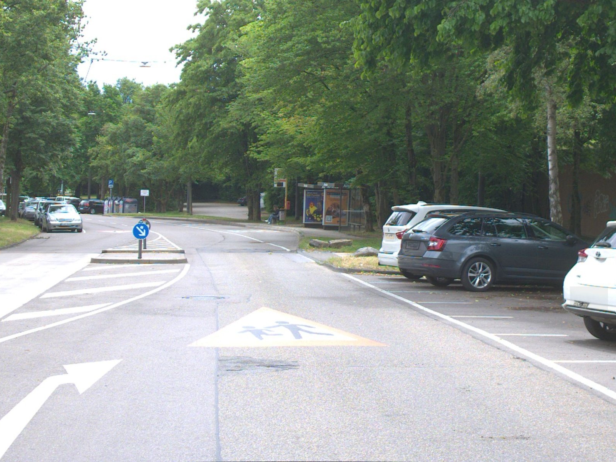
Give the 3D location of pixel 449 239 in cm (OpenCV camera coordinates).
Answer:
(258, 15, 2401)

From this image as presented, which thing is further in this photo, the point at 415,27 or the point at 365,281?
the point at 365,281

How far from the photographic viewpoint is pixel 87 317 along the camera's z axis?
17253 mm

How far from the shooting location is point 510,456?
8276mm

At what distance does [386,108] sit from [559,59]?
62.1 ft

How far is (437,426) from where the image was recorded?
368 inches

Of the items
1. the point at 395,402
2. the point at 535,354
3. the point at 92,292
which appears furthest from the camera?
the point at 92,292

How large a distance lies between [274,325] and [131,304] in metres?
3.74

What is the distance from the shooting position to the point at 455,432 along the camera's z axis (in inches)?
358

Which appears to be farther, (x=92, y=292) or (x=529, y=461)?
(x=92, y=292)

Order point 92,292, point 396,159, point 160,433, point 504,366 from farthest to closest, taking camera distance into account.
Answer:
point 396,159 → point 92,292 → point 504,366 → point 160,433

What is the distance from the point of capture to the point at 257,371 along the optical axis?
1219 cm

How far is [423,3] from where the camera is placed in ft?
72.1

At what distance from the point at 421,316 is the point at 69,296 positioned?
239 inches

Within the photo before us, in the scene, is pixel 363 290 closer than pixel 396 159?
Yes

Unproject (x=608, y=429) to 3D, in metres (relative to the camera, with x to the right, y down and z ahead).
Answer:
(2.11, 1.39, 9.30)

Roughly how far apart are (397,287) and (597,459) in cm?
1655

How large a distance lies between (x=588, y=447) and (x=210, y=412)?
2753 mm

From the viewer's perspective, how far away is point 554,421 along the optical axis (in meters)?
9.62

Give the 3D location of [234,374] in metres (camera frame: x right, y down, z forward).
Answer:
(-0.66, 1.29, 11.94)

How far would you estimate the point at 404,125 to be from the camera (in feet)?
174

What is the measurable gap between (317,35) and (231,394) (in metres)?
34.7

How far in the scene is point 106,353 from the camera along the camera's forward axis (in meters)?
13.2
